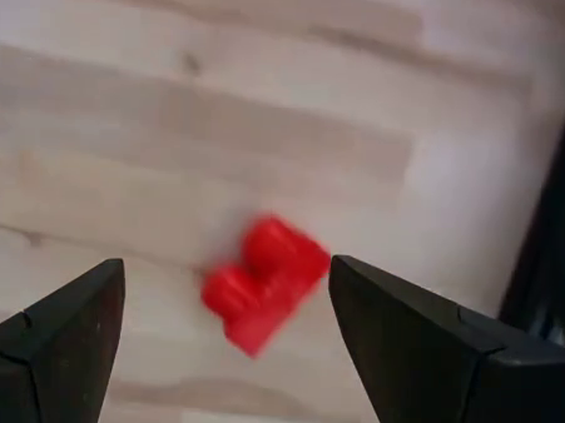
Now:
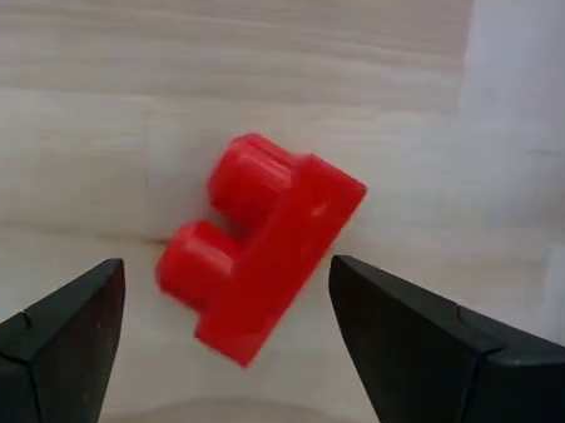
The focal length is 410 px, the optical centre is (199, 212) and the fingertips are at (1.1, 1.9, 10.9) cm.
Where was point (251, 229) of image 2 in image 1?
[268, 275]
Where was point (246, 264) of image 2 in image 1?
[262, 296]
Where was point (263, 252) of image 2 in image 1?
[275, 289]
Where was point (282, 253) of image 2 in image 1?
[286, 291]
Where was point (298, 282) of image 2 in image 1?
[296, 309]
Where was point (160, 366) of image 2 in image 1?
[195, 354]
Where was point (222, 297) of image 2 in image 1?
[245, 314]
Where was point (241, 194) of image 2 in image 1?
[264, 253]
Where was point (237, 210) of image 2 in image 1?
[259, 262]
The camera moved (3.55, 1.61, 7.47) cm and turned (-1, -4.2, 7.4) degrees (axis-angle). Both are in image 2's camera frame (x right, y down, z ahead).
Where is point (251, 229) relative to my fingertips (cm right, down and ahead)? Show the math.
In image 1: (268, 275)
Lens distortion: small
Corrected for the turn = (268, 275) rotated by (1, 4.2, -7.4) degrees = (306, 257)
Shift in x = 306 − 251 = 55 px
Pixels from centre = 306 − 199 = 107 px
Depth = (focal length × move right − pixels from centre × move ahead) ÷ shift = (410 × 3.55 − 107 × 7.47) ÷ 55 = (1455.5 − 799.29) ÷ 55 = 656.21 ÷ 55 = 11.9 cm
Right of the camera = (x − centre x) × depth ÷ focal length = (251 − 199) × 11.9 ÷ 410 = 1.5 cm
Down from the camera = (y − centre y) × depth ÷ focal length = (229 − 212) × 11.9 ÷ 410 = 0.5 cm
From the fingertips = (right, down, depth) − fingertips = (1.5, 0.5, 11.9) − (1.1, 1.9, 10.9) = (0.4, -1.4, 1.0) cm
Between the fingers? maybe
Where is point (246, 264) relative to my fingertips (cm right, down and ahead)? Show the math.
In image 1: (262, 296)
Lens distortion: small
Corrected for the turn = (262, 296) rotated by (1, 4.2, -7.4) degrees = (303, 279)
Shift in x = 303 − 246 = 57 px
Pixels from centre = 303 − 199 = 104 px
Depth = (focal length × move right − pixels from centre × move ahead) ÷ shift = (410 × 3.55 − 104 × 7.47) ÷ 57 = (1455.5 − 776.88) ÷ 57 = 678.62 ÷ 57 = 11.9 cm
Right of the camera = (x − centre x) × depth ÷ focal length = (246 − 199) × 11.9 ÷ 410 = 1.4 cm
Down from the camera = (y − centre y) × depth ÷ focal length = (264 − 212) × 11.9 ÷ 410 = 1.5 cm
From the fingertips = (right, down, depth) − fingertips = (1.4, 1.5, 11.9) − (1.1, 1.9, 10.9) = (0.3, -0.4, 1.0) cm
Between the fingers? maybe
